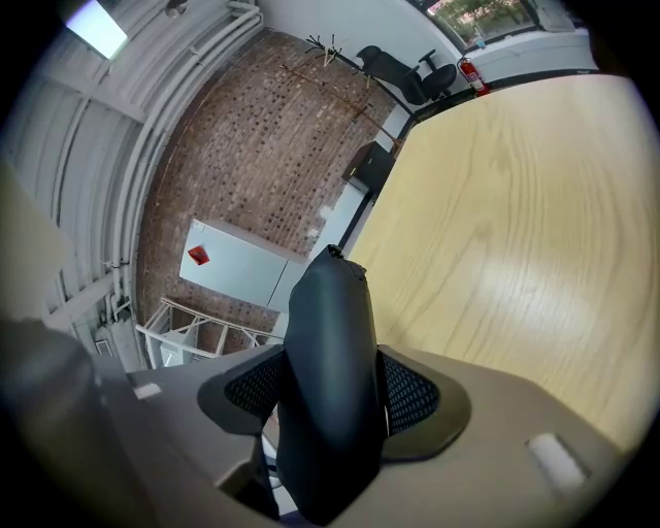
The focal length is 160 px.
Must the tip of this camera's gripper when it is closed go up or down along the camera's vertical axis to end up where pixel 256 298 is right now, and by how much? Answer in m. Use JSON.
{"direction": "down", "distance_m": 0.222}

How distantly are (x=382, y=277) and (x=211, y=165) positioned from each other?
6.679 feet

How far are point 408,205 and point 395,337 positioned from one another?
226mm

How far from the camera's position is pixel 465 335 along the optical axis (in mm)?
119

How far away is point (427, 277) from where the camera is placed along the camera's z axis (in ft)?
0.599

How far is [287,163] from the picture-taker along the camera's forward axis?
1.517 m

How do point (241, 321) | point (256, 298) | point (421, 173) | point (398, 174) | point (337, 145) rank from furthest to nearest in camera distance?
point (241, 321), point (337, 145), point (256, 298), point (398, 174), point (421, 173)

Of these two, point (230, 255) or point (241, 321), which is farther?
point (241, 321)

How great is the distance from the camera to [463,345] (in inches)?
4.61

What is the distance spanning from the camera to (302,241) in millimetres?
1900

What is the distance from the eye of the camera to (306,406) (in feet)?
0.224

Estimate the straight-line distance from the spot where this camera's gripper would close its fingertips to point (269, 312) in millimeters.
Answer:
2268

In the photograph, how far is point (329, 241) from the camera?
1993 mm

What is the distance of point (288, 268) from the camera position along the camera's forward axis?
1.335 m

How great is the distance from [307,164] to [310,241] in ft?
3.035

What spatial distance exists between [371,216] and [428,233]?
176 millimetres

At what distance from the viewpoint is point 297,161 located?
1541mm

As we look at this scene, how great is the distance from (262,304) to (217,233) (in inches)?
28.84

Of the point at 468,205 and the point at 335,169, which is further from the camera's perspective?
the point at 335,169

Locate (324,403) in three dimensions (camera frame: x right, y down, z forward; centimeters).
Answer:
(-0.3, 7.0, 6.6)

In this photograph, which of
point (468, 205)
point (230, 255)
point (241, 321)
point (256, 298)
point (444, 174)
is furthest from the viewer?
point (241, 321)

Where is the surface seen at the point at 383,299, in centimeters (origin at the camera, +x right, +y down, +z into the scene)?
(8.1, 4.9, 23.2)

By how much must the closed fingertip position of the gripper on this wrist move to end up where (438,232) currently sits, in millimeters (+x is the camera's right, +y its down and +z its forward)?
(156, -102, 82)

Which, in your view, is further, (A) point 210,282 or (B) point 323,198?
(B) point 323,198

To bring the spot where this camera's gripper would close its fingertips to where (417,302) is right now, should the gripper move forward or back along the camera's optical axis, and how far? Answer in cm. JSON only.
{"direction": "forward", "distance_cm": 7.6}

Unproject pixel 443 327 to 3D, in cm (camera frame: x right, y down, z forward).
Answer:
(12.2, 6.4, 14.2)

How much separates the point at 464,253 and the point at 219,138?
218.7 cm
